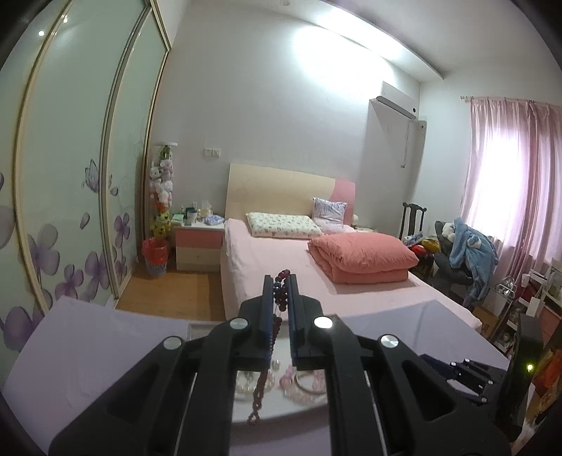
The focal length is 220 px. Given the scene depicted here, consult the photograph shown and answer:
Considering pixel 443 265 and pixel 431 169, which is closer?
pixel 443 265

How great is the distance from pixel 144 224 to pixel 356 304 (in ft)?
6.57

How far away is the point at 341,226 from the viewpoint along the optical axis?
7.412 feet

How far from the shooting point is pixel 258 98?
190.0 centimetres

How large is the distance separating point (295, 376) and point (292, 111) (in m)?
2.29

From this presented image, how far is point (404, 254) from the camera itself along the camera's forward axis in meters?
1.32

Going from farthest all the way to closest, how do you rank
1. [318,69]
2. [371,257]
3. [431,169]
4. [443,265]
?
[431,169], [318,69], [443,265], [371,257]

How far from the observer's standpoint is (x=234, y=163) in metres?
2.04

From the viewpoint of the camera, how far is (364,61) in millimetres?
2020

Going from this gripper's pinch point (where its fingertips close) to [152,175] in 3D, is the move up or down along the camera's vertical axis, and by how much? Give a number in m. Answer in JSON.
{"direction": "up", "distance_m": 0.515}

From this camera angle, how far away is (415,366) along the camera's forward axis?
0.168ft

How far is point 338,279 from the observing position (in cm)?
127.9

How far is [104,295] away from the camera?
105.4cm

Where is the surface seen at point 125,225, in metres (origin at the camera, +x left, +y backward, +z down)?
(1.280, -1.457, -0.032)

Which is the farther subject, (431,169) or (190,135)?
(431,169)

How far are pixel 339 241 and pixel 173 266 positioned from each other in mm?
1554

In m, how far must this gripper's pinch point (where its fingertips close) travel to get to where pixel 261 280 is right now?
1.11

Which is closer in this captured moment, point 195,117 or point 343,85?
point 195,117

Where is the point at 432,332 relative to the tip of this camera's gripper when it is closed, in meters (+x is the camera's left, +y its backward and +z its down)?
(-0.418, -0.302, 0.249)

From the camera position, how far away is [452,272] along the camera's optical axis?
1.48 m

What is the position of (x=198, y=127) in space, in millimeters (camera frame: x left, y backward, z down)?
(794, -1834, -990)

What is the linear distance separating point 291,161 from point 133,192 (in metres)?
1.60

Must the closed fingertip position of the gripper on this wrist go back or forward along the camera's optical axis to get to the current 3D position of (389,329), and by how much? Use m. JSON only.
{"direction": "forward", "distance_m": 0.325}

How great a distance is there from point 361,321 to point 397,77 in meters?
3.34

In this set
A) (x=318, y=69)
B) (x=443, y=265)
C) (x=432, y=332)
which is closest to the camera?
(x=432, y=332)

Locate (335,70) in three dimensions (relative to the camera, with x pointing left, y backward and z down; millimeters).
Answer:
(-653, -1987, -1873)

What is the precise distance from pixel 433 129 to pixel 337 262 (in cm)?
266.1
